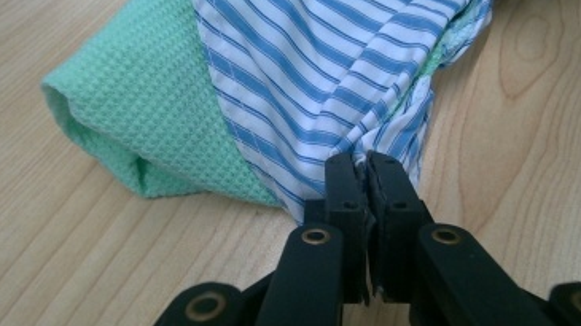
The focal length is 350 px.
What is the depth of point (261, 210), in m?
0.12
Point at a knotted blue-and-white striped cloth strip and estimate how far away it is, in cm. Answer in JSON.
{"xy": [328, 42], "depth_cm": 12.3}
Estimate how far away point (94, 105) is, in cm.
9.7
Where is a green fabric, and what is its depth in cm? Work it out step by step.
Pixel: (132, 102)
Endpoints: (75, 142), (211, 89)
Apparent size = √((211 − 75)² + (142 − 89)²) = 146 px
Actual size ≈ 4.7 cm
Depth = focal length × actual size ÷ apparent size = 350 × 4.7 ÷ 146 = 11.3 cm
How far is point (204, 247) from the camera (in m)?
0.11
